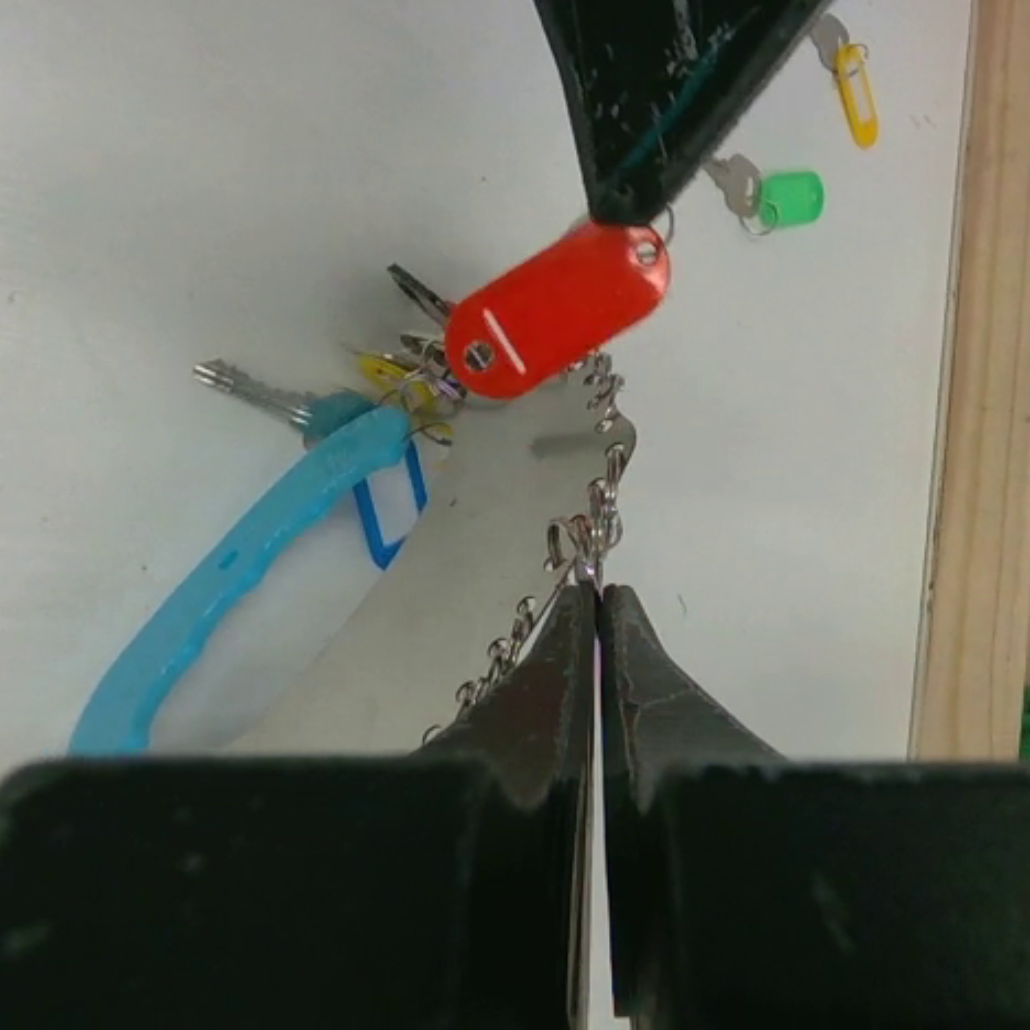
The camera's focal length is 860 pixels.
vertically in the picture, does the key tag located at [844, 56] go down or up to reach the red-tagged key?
Down
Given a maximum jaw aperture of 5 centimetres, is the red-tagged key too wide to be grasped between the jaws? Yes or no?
No
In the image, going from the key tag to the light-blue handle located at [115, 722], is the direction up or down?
Down
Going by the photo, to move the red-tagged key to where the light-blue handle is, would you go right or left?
Left
